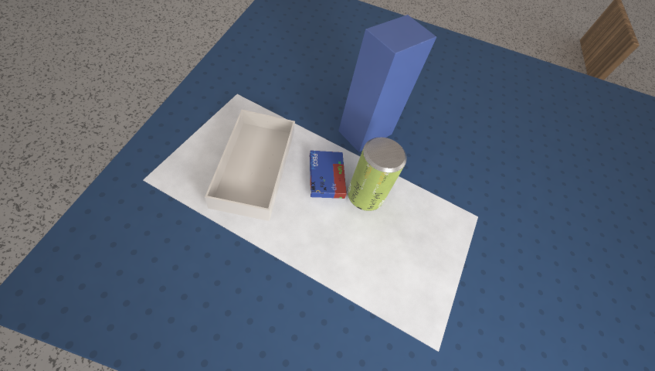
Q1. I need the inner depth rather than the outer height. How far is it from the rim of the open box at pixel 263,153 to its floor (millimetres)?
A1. 32 mm

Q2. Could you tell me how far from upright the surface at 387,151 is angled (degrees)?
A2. 90°

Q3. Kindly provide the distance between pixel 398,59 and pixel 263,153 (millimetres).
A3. 278 mm

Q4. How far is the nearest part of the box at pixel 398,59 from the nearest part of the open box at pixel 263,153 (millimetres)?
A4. 90 mm

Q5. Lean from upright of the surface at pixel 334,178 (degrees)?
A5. 90°

